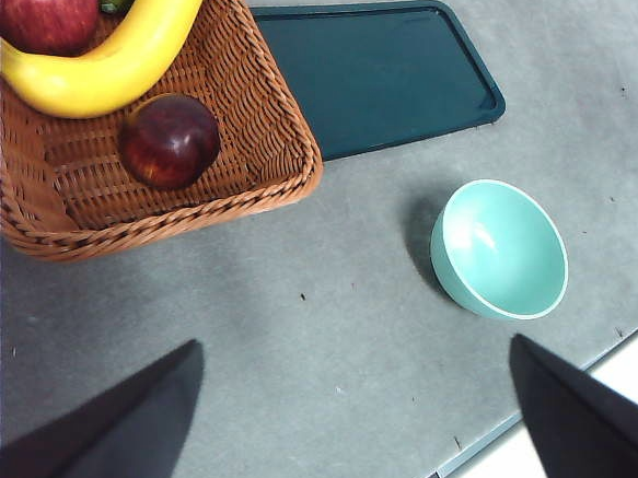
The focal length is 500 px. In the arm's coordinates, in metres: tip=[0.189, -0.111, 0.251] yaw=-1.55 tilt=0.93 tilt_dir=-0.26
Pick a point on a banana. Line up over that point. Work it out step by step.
Banana: at (115, 50)
Where the gripper would land: (235, 454)
Offset right in the picture ≈ -0.116 m
Offset up in the picture ≈ 0.238 m
Picture right, in the arm's axes = (cos(yaw), sin(yaw)) = (cos(-1.55), sin(-1.55)) = (0.021, -1.000)
Picture up, in the arm's axes = (-sin(yaw), cos(yaw)) = (1.000, 0.021)
Move = offset right × picture right + offset up × picture up = -0.116 × (0.021, -1.000) + 0.238 × (1.000, 0.021) = (0.236, 0.121) m
Target = tip + move = (0.189, -0.111) + (0.236, 0.121) = (0.425, 0.010) m
Distance to move = √(0.236² + 0.121²) = 0.265 m
Lined up before the move (within 0.02 m)? 0.265 ≥ 0.02, so no
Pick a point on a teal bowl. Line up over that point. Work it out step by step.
Teal bowl: at (499, 248)
Where the gripper would land: (235, 454)
Offset right in the picture ≈ 0.218 m
Offset up in the picture ≈ 0.178 m
Picture right, in the arm's axes = (cos(yaw), sin(yaw)) = (cos(-1.55), sin(-1.55)) = (0.021, -1.000)
Picture up, in the arm's axes = (-sin(yaw), cos(yaw)) = (1.000, 0.021)
Move = offset right × picture right + offset up × picture up = 0.218 × (0.021, -1.000) + 0.178 × (1.000, 0.021) = (0.183, -0.214) m
Target = tip + move = (0.189, -0.111) + (0.183, -0.214) = (0.372, -0.325) m
Distance to move = √(0.183² + (-0.214)²) = 0.282 m
Lined up before the move (within 0.02 m)? 0.282 ≥ 0.02, so no
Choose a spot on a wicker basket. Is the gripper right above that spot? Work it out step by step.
Wicker basket: at (268, 109)
Where the gripper would land: (235, 454)
Offset right in the picture ≈ -0.010 m (measured in the arm's xy plane; from this camera angle, the point appears right of the landing spot)
Offset up in the picture ≈ 0.229 m
Picture right, in the arm's axes = (cos(yaw), sin(yaw)) = (cos(-1.55), sin(-1.55)) = (0.021, -1.000)
Picture up, in the arm's axes = (-sin(yaw), cos(yaw)) = (1.000, 0.021)
Move = offset right × picture right + offset up × picture up = -0.010 × (0.021, -1.000) + 0.229 × (1.000, 0.021) = (0.229, 0.015) m
Target = tip + move = (0.189, -0.111) + (0.229, 0.015) = (0.418, -0.096) m
Distance to move = √(0.229² + 0.015²) = 0.229 m
Lined up (within 0.02 m)? 0.229 ≥ 0.02, so no
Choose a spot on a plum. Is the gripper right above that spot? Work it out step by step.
Plum: at (170, 140)
Where the gripper would land: (235, 454)
Offset right in the picture ≈ -0.070 m
Offset up in the picture ≈ 0.171 m
Picture right, in the arm's axes = (cos(yaw), sin(yaw)) = (cos(-1.55), sin(-1.55)) = (0.021, -1.000)
Picture up, in the arm's axes = (-sin(yaw), cos(yaw)) = (1.000, 0.021)
Move = offset right × picture right + offset up × picture up = -0.070 × (0.021, -1.000) + 0.171 × (1.000, 0.021) = (0.170, 0.074) m
Target = tip + move = (0.189, -0.111) + (0.170, 0.074) = (0.359, -0.037) m
Distance to move = √(0.170² + 0.074²) = 0.185 m
Lined up (within 0.02 m)? 0.185 ≥ 0.02, so no
